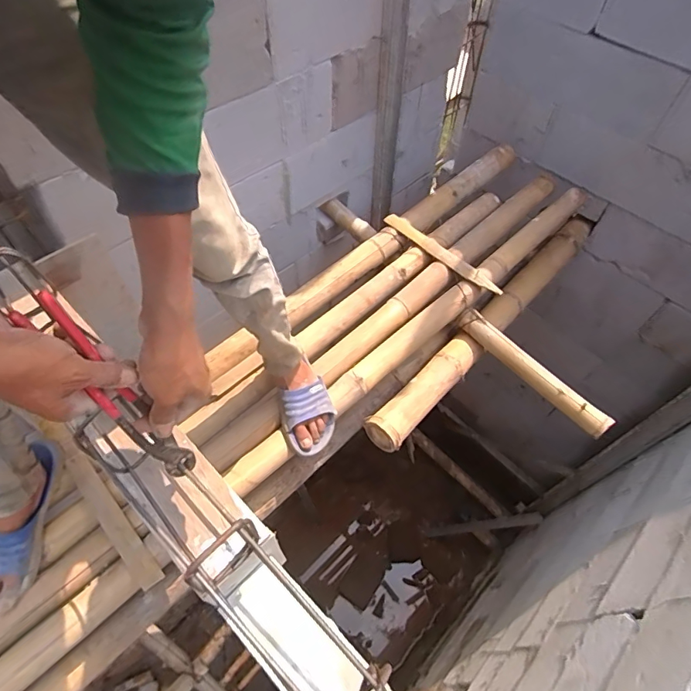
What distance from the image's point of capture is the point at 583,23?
49.00 inches

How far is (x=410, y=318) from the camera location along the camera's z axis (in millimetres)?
1188

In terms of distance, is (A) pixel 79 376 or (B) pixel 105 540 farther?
(B) pixel 105 540

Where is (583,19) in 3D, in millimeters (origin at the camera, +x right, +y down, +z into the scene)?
(658, -902, 1240)

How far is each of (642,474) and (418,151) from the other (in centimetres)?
135.6

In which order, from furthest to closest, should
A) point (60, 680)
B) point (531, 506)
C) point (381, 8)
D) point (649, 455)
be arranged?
1. point (531, 506)
2. point (649, 455)
3. point (381, 8)
4. point (60, 680)

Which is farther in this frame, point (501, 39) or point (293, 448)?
point (501, 39)

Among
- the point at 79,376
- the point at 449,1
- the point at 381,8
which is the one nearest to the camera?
the point at 79,376

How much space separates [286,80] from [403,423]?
885 mm

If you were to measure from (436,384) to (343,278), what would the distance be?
38.1cm

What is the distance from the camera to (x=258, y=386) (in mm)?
1068

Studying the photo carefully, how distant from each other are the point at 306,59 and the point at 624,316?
137.8cm

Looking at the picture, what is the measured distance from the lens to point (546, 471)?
2.310 meters

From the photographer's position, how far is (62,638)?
0.806 m

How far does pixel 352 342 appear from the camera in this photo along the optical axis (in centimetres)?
113.1

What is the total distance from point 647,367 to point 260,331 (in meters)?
1.516

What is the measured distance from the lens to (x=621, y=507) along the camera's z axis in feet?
4.785

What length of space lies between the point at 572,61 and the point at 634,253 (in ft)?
2.072

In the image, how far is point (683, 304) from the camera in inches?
57.15

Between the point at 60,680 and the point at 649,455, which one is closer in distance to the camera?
the point at 60,680

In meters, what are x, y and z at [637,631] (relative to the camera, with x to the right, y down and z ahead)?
(0.511, 0.502, 0.784)

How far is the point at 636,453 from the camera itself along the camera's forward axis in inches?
61.20

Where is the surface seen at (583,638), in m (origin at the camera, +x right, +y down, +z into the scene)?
(0.495, 0.611, 0.933)
